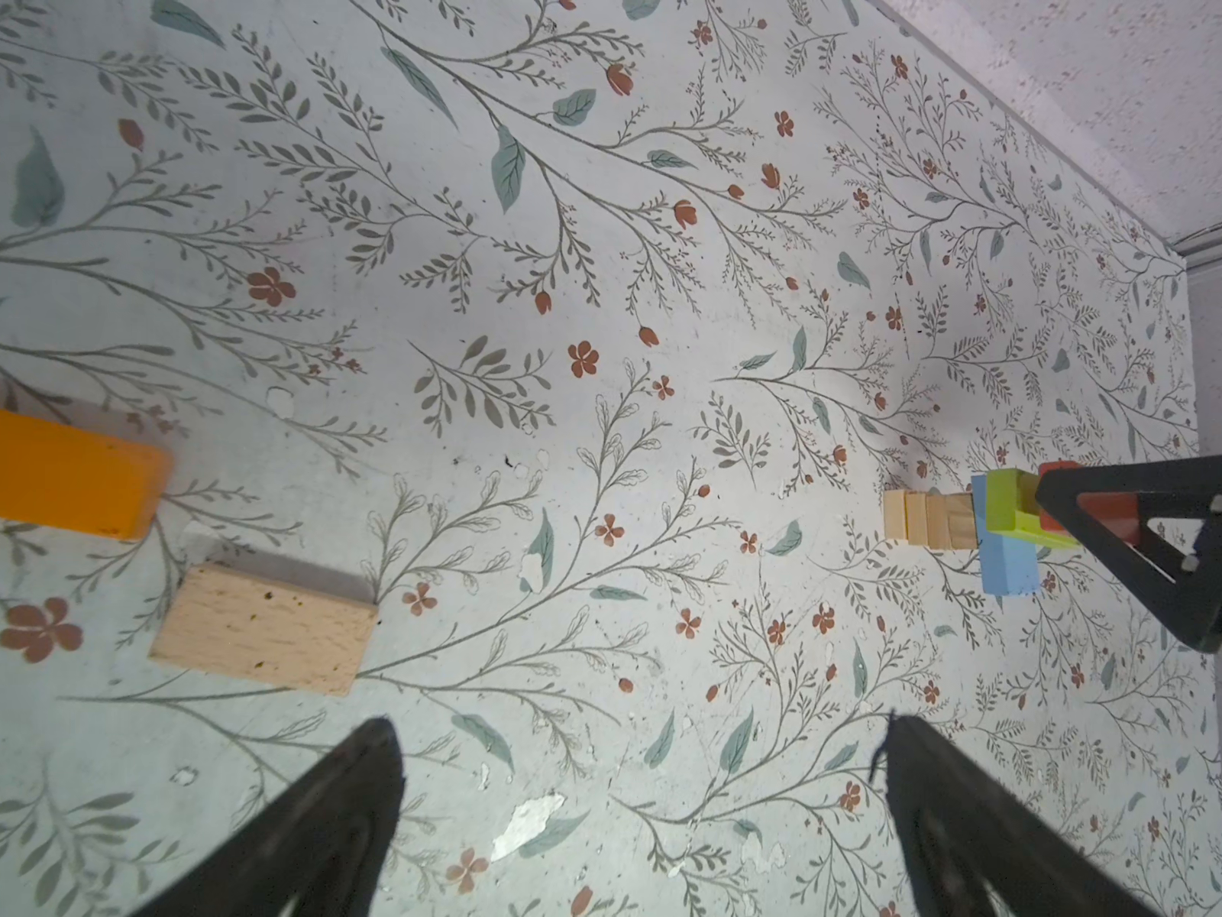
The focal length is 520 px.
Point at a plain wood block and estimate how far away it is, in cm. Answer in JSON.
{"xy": [252, 628], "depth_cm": 17.5}
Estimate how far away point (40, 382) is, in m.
0.169
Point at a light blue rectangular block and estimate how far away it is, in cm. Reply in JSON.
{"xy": [1006, 555], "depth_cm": 27.1}
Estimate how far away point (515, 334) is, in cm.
24.1
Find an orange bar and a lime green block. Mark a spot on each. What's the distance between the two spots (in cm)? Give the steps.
Orange bar: at (43, 472), depth ≈ 15.7 cm
Lime green block: at (1010, 485), depth ≈ 25.7 cm
Offset across the image ≈ 36.4 cm
Depth offset = 25.7 - 15.7 = 10.0 cm
Total distance = √(offset across the image² + depth offset²) = √(36.4² + 10.0²) = 37.7 cm
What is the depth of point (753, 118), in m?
0.325
